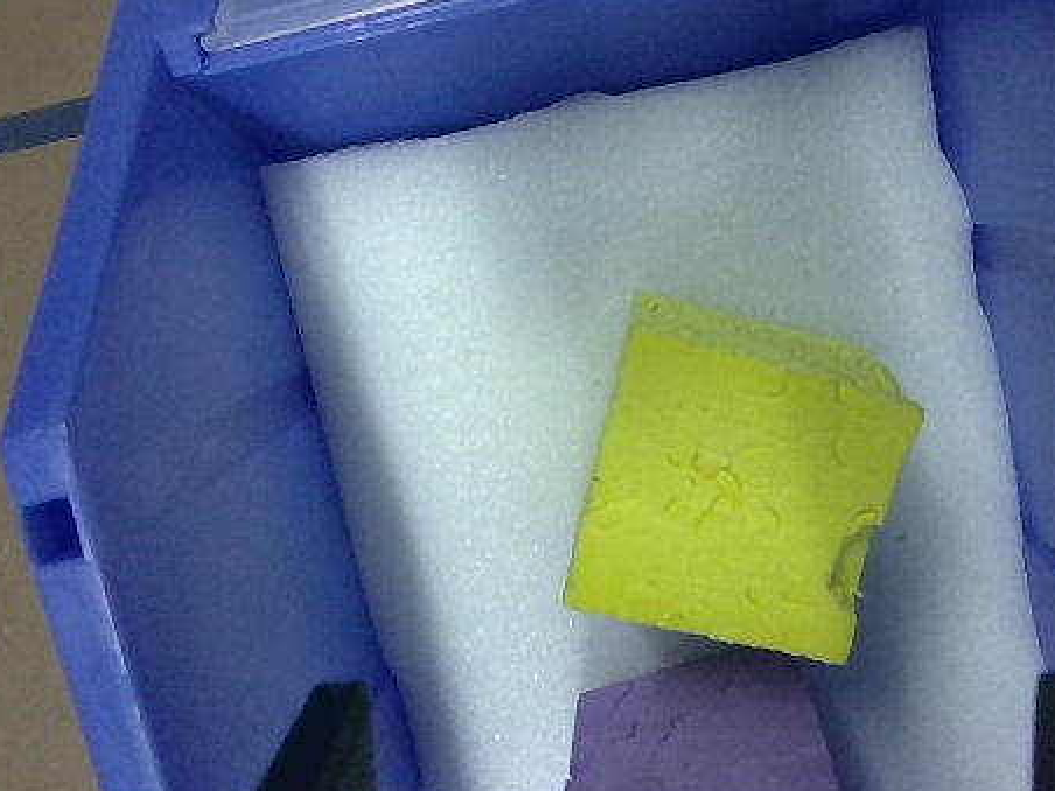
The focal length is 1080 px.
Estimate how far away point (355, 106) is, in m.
0.263
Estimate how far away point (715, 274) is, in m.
0.277
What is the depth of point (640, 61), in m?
0.266
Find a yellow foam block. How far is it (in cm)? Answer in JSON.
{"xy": [743, 481], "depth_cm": 22.2}
